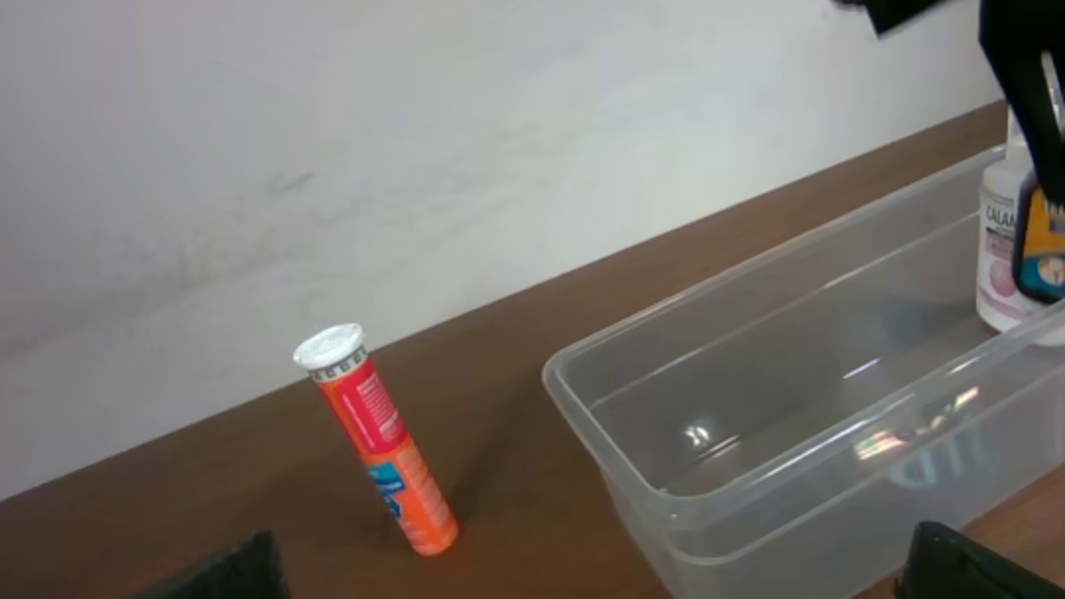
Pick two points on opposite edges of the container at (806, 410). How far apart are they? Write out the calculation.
Real size ~ 15.3 cm
Opposite edges: (853, 214), (1010, 494)
Size in the image = sqrt((1010 - 853)**2 + (494 - 214)**2) = 321 px
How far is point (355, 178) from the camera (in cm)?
54.8
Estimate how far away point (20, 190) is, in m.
0.476
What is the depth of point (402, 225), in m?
0.577
